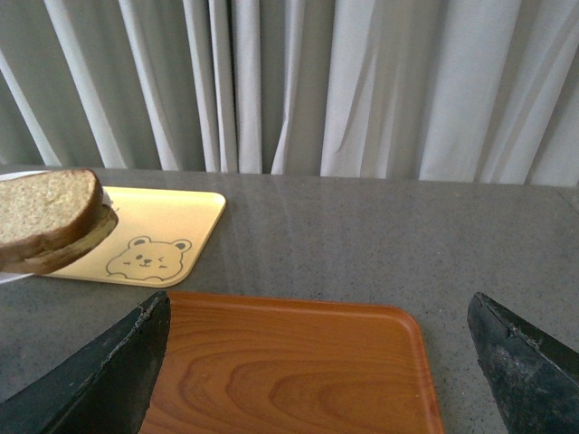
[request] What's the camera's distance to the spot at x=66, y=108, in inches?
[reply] Somewhere near 28.2 inches.
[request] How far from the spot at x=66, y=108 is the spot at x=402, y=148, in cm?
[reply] About 66.2 centimetres, straight-line.
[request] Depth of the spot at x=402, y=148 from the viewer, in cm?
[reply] Around 65.0 centimetres.
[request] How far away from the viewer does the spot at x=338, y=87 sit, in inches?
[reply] Roughly 22.7 inches.
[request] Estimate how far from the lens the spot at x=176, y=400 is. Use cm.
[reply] About 32.0 centimetres from the camera.
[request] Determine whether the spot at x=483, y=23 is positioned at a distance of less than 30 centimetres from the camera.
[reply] No.
